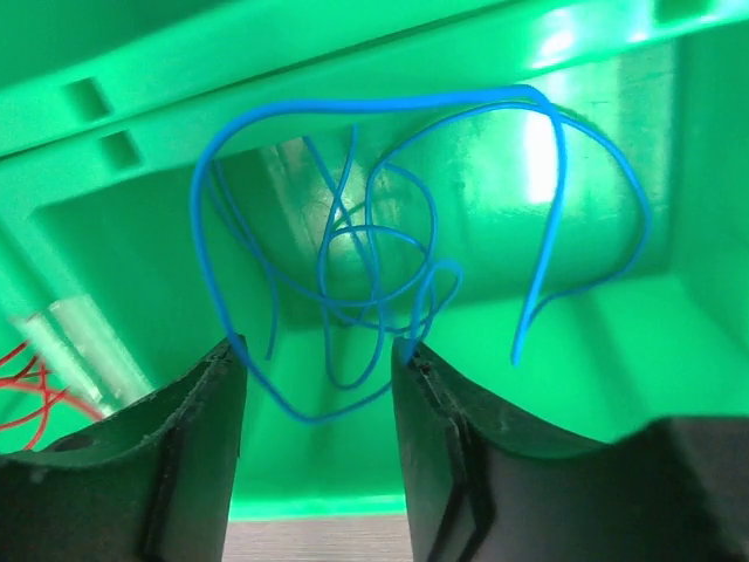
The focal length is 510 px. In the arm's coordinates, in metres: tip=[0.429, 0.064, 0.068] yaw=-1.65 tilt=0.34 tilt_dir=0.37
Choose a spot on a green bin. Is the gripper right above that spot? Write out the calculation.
Green bin: pixel (132, 105)
Going straight down, the gripper lands at: (345, 263)
Gap right in the image: about -0.028 m
Gap up in the image: about 0.074 m
Image right, in the arm's axes = (cos(yaw), sin(yaw)) = (cos(-1.65), sin(-1.65)) = (-0.079, -0.997)
Image up, in the arm's axes = (-sin(yaw), cos(yaw)) = (0.997, -0.079)
Move = gap right * image right + gap up * image up = -0.028 * (-0.079, -0.997) + 0.074 * (0.997, -0.079) = (0.076, 0.022) m
Goal = tip + move = (0.429, 0.064) + (0.076, 0.022) = (0.505, 0.086) m
Length of the move = sqrt(0.076^2 + 0.022^2) = 0.079 m
Lined up (within 0.02 m)? 0.079 >= 0.02, so no
